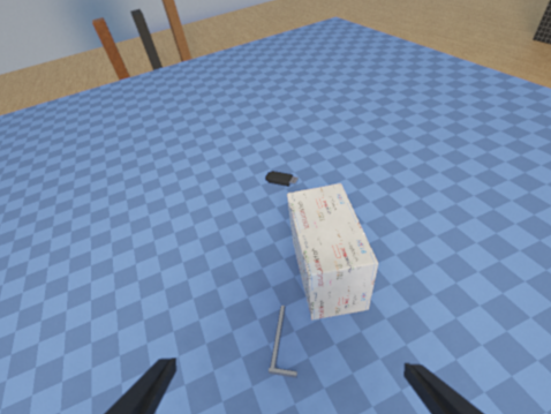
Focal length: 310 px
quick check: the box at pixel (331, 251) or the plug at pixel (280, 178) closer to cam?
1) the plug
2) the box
2) the box
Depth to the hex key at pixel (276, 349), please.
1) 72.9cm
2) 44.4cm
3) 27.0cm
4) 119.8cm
3) 27.0cm
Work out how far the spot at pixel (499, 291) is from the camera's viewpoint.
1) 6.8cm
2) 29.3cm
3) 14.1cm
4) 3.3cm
2) 29.3cm
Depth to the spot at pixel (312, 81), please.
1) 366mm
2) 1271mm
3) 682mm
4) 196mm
3) 682mm
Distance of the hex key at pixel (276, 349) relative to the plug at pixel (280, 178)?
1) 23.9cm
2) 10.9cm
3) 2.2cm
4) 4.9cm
1) 23.9cm
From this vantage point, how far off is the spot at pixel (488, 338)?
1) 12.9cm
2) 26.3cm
2) 26.3cm
